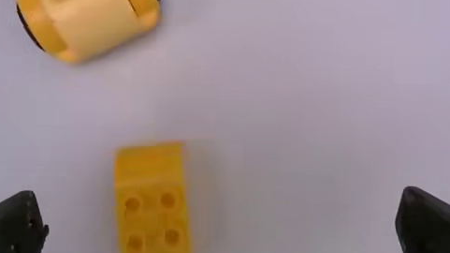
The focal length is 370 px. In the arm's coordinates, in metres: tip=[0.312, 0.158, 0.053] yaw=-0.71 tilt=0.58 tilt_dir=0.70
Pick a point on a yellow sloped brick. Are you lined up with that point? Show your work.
Yellow sloped brick: at (152, 212)
Spot straight below the gripper: (201, 166)
Offset right in the picture ≈ -0.023 m
Offset up in the picture ≈ -0.017 m
Picture right, in the arm's axes = (cos(yaw), sin(yaw)) = (cos(-0.71), sin(-0.71)) = (0.758, -0.652)
Picture up, in the arm's axes = (-sin(yaw), cos(yaw)) = (0.652, 0.758)
Move = offset right * picture right + offset up * picture up = -0.023 * (0.758, -0.652) + (-0.017) * (0.652, 0.758) = (-0.029, 0.002) m
Goal = tip + move = (0.312, 0.158) + (-0.029, 0.002) = (0.283, 0.160) m
Length of the move = sqrt((-0.029)^2 + 0.002^2) = 0.029 m
Lined up (within 0.02 m)? 0.029 >= 0.02, so no
